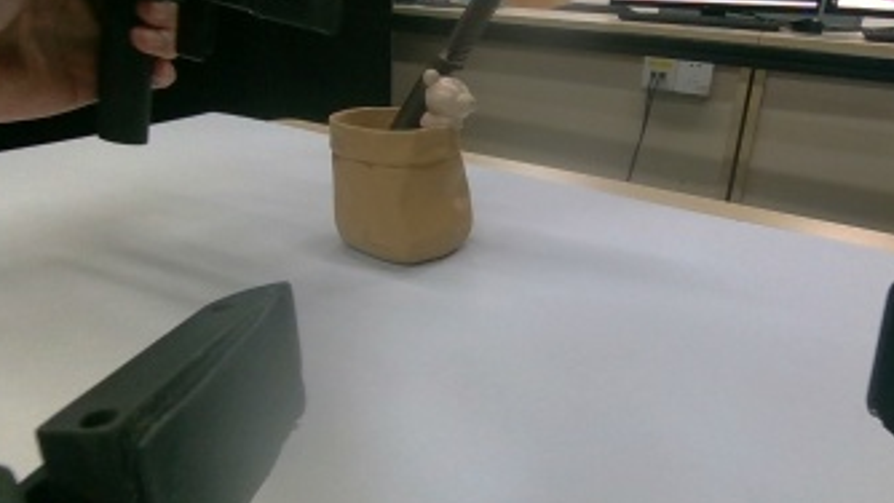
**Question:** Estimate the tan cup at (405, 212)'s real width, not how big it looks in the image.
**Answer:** 7.6 cm

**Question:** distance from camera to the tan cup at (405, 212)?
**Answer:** 32.5 cm

